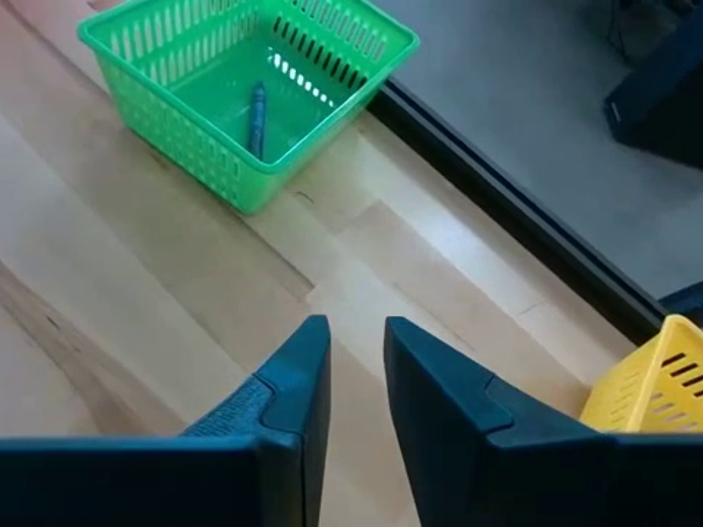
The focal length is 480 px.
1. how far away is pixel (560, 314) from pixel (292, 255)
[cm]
The distance is about 16.3 cm.
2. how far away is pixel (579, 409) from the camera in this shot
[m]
The camera is 0.259 m from pixel (579, 409).
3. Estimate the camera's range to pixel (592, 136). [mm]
Roughly 1978 mm from the viewpoint.
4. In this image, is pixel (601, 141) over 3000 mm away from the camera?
No
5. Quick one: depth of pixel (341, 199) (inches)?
Its depth is about 10.9 in.
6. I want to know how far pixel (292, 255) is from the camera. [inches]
The depth is 9.7 in.
